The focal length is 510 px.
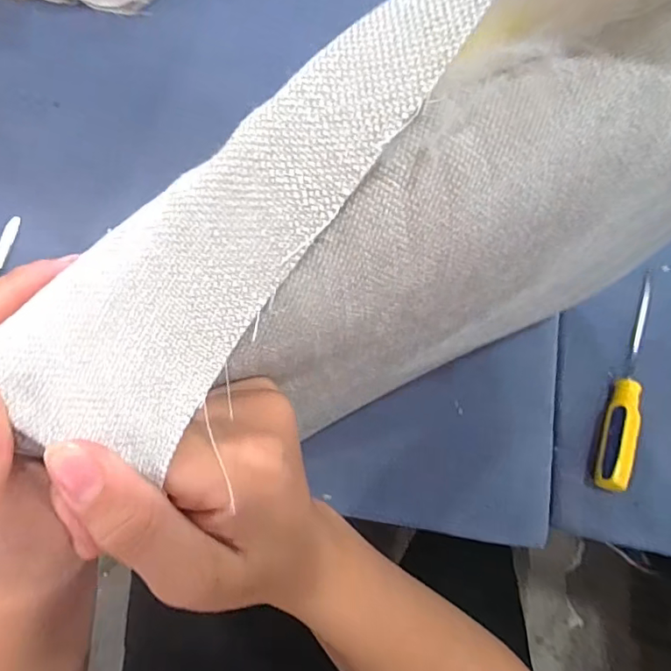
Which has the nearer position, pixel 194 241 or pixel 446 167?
pixel 194 241

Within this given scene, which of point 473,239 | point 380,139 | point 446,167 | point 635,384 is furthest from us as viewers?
point 635,384

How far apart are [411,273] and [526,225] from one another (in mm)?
52

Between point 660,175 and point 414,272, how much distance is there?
0.121 meters

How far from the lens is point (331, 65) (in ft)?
0.484

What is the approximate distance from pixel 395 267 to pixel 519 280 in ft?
0.355

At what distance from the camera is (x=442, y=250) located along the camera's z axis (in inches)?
7.59

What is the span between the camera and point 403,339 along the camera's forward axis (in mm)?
265

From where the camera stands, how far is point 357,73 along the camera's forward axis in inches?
5.74

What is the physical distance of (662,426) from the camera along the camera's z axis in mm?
551

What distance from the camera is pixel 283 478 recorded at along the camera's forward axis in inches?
6.89

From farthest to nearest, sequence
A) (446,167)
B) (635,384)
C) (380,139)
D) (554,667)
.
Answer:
1. (554,667)
2. (635,384)
3. (446,167)
4. (380,139)

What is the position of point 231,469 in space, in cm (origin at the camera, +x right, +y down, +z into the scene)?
(-3.5, 4.4, 16.4)

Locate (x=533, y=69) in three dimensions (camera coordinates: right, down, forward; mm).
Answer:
(66, -89, 178)

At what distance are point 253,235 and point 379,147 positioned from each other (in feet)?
0.142

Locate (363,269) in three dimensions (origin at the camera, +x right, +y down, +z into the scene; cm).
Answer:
(0.9, -2.3, 18.1)

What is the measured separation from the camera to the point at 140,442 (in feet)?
0.511

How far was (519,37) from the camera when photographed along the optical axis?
17.5 centimetres

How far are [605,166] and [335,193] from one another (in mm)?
118

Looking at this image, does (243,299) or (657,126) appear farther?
(657,126)

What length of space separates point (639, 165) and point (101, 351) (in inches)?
8.39

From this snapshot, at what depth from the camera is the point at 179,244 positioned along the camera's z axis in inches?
5.83

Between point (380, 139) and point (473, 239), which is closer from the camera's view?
point (380, 139)
